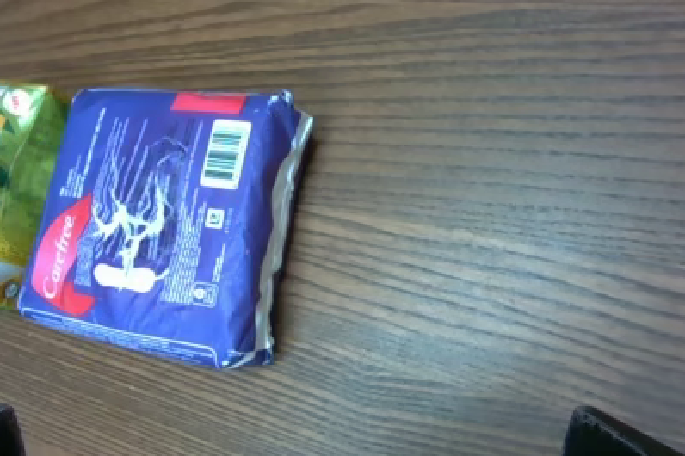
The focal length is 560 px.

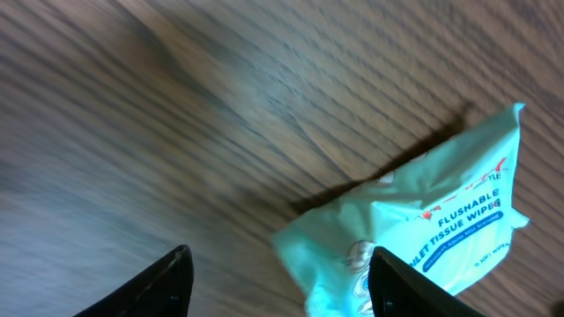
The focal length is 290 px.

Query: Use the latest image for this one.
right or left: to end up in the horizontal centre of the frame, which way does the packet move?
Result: Left.
